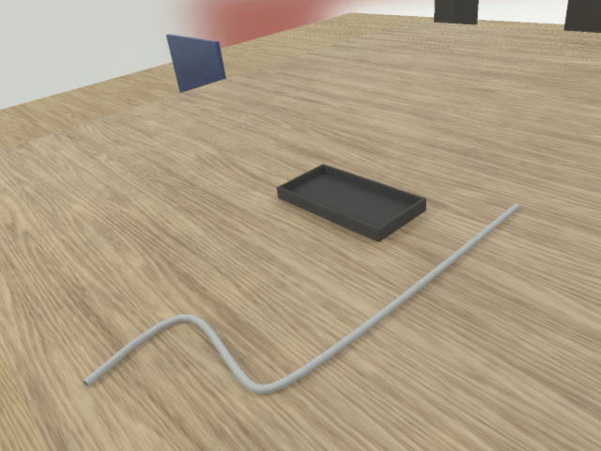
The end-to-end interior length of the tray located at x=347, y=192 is 12.5 centimetres.
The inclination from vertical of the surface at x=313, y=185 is 89 deg.
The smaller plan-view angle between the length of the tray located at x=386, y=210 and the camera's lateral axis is 48 deg.
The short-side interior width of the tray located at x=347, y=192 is 6.0 centimetres.
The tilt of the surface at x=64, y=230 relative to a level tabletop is 0 deg.
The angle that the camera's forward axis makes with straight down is 59 deg.
